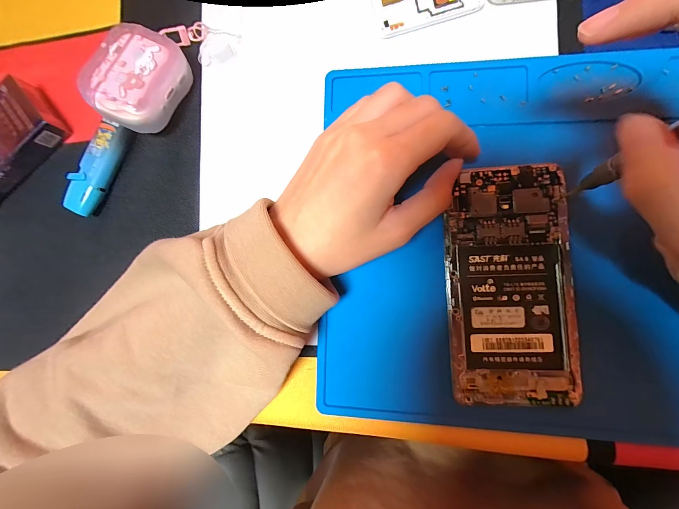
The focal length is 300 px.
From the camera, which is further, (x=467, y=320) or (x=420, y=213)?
(x=467, y=320)

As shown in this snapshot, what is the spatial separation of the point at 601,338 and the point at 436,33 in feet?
0.71

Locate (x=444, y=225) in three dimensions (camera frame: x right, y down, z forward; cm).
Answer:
(6.6, -1.8, 18.8)

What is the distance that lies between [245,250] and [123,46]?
17.0 centimetres

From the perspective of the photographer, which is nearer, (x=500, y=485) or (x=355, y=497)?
(x=355, y=497)

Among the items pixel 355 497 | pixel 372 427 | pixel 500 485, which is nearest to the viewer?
pixel 372 427

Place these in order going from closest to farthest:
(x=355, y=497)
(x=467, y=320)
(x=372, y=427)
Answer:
(x=467, y=320), (x=372, y=427), (x=355, y=497)

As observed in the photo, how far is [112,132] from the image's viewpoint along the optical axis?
0.21 metres

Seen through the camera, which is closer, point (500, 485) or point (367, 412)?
point (367, 412)

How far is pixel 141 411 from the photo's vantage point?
0.17m

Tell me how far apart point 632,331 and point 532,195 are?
0.322ft

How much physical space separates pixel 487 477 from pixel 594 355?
0.19m

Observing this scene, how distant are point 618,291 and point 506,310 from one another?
65 millimetres

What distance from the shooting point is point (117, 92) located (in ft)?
0.62

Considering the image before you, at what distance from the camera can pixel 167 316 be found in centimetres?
16.6

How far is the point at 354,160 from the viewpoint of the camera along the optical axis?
139 mm

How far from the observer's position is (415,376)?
0.20 metres

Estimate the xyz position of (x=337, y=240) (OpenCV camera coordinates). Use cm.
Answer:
(-0.1, -0.7, 15.5)

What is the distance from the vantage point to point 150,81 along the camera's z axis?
7.64 inches

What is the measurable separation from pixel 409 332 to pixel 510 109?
0.16 metres

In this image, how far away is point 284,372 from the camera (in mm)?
157

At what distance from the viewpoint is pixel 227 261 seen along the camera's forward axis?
0.15 metres

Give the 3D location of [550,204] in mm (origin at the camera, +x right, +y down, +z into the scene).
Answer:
(125, -30, 178)
